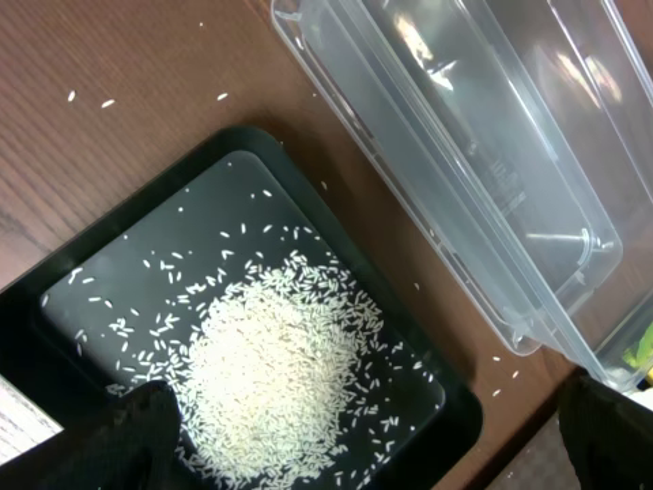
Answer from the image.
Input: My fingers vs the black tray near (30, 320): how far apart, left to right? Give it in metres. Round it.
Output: 0.20 m to the left
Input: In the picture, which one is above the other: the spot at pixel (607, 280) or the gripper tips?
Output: the spot at pixel (607, 280)
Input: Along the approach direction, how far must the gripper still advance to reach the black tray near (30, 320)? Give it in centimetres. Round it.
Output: 14 cm
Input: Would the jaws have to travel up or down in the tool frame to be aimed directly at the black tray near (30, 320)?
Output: down
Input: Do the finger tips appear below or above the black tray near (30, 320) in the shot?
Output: below
